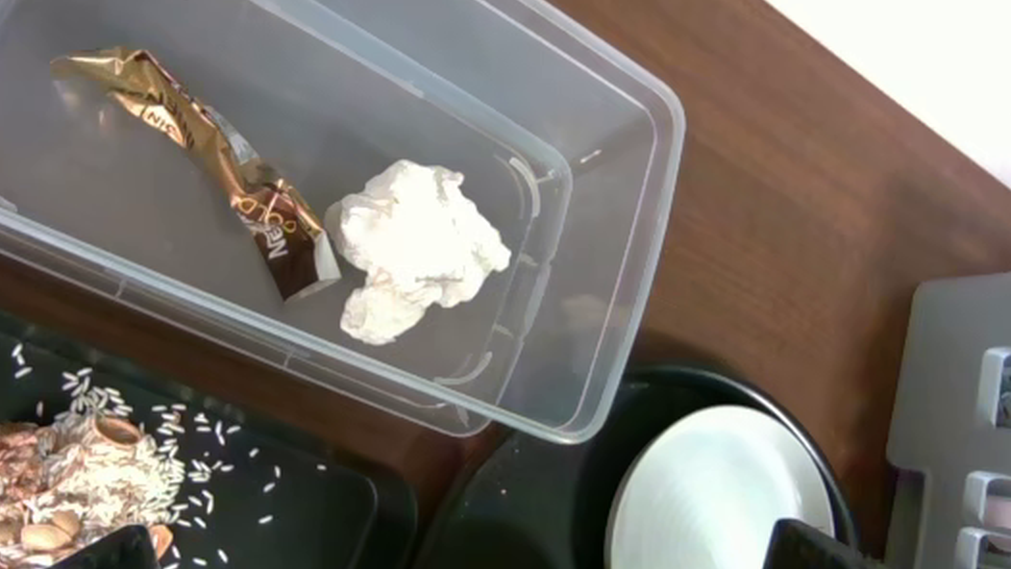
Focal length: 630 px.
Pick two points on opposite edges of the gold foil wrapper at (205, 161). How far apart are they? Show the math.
True size ≈ 14.0 cm
Edge pixels: (94, 52), (329, 283)
Size in the image = sqrt((329 - 94)^2 + (283 - 52)^2) = 330 px
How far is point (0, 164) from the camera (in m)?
0.29
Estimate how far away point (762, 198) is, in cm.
47.9
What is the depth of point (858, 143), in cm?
53.0
